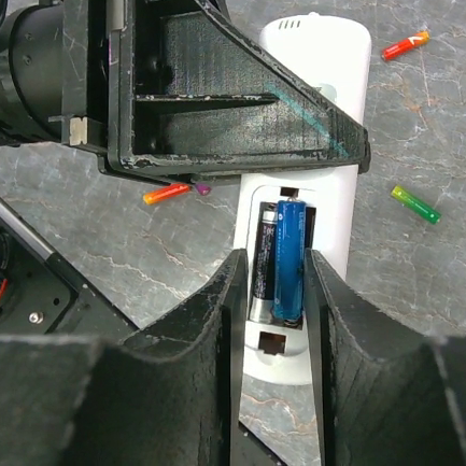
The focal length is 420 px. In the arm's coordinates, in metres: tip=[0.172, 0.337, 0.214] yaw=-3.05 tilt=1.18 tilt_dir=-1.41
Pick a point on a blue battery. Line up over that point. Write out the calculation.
Blue battery: at (291, 210)
Going straight down, the gripper lands at: (276, 261)
Error right in the image ≈ 0.007 m
Error up in the image ≈ 0.017 m
Image right, in the arm's axes = (cos(yaw), sin(yaw)) = (cos(-3.05), sin(-3.05)) = (-0.996, -0.091)
Image up, in the arm's axes = (-sin(yaw), cos(yaw)) = (0.091, -0.996)
Move = error right * image right + error up * image up = 0.007 * (-0.996, -0.091) + 0.017 * (0.091, -0.996) = (-0.005, -0.018) m
New position = tip + move = (0.172, 0.337) + (-0.005, -0.018) = (0.167, 0.319) m
Distance to move = sqrt((-0.005)^2 + (-0.018)^2) = 0.019 m
Lined up already (within 0.02 m)? 0.019 < 0.02, so yes
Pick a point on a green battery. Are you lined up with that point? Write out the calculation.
Green battery: at (398, 194)
Going straight down, the gripper lands at: (276, 261)
Error right in the image ≈ 0.067 m
Error up in the image ≈ 0.082 m
Image right, in the arm's axes = (cos(yaw), sin(yaw)) = (cos(-3.05), sin(-3.05)) = (-0.996, -0.091)
Image up, in the arm's axes = (-sin(yaw), cos(yaw)) = (0.091, -0.996)
Move = error right * image right + error up * image up = 0.067 * (-0.996, -0.091) + 0.082 * (0.091, -0.996) = (-0.059, -0.088) m
New position = tip + move = (0.172, 0.337) + (-0.059, -0.088) = (0.113, 0.249) m
Distance to move = sqrt((-0.059)^2 + (-0.088)^2) = 0.106 m
Lined up (within 0.02 m)? 0.106 >= 0.02, so no
